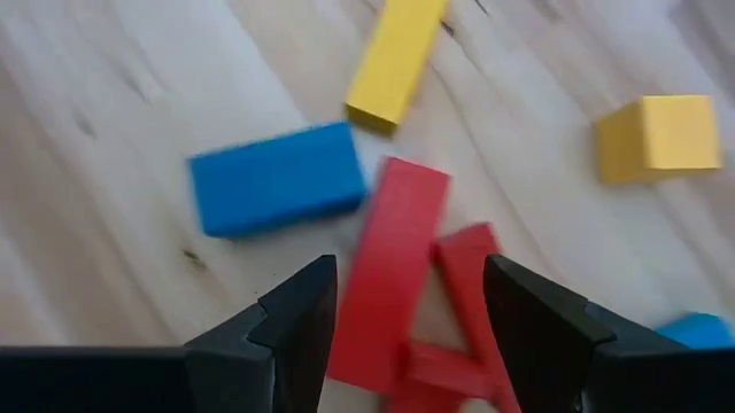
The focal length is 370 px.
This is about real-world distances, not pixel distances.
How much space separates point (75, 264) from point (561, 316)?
179 mm

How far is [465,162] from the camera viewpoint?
168 millimetres

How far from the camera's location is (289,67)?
169 millimetres

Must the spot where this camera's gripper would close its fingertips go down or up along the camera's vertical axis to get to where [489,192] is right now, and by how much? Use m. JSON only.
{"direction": "up", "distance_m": 0.026}

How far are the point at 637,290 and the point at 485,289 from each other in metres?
0.108

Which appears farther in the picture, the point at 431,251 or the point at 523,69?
the point at 523,69

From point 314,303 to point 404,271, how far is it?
0.070 meters

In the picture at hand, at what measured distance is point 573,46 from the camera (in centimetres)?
17.8

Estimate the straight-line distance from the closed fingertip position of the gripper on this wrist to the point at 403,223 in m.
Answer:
0.041

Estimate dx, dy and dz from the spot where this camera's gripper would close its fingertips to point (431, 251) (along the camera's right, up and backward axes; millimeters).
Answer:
(13, 2, -39)

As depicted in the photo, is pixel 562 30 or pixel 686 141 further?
pixel 562 30

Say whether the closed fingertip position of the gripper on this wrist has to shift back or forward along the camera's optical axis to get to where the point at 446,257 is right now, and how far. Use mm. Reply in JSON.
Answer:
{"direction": "forward", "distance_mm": 39}

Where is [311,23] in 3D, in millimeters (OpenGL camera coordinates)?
(-29, 87, -172)

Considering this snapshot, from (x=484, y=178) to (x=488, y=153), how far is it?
1.2 cm

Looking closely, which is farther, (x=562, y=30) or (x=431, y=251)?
(x=562, y=30)

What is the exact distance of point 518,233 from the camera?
165 millimetres

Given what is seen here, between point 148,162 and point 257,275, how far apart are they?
6.9 cm

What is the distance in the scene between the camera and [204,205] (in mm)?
130

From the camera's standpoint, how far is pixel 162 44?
16.7 centimetres

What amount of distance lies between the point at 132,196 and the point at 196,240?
0.034 m

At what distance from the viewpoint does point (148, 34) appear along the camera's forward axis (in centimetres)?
16.7

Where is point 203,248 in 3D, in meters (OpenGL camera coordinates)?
(-0.071, -0.016, -0.156)

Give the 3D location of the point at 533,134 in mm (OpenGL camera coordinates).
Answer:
(74, 35, -172)

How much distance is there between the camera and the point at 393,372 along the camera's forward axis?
0.463ft

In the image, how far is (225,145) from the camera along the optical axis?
163 millimetres
